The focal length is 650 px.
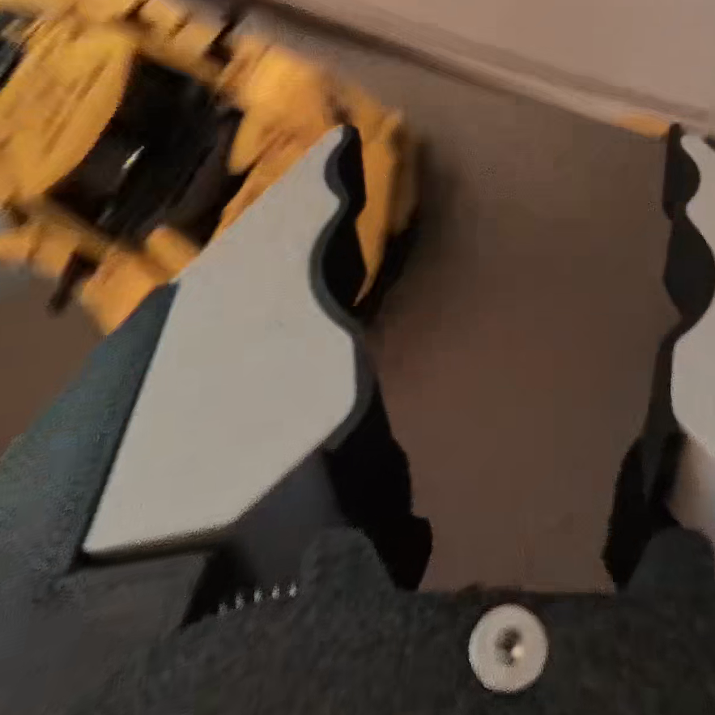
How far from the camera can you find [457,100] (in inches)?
10.26

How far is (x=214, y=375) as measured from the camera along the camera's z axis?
0.086m

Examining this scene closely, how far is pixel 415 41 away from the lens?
26.4cm

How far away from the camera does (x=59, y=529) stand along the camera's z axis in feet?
0.248

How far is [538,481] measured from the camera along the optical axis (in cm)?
24.1

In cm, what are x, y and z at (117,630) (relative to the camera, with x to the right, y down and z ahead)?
(-1.8, 2.1, 6.8)

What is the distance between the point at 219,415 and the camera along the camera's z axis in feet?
0.268

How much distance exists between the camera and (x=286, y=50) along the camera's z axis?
308mm

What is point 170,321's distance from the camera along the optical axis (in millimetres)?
94

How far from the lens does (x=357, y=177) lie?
0.415 feet
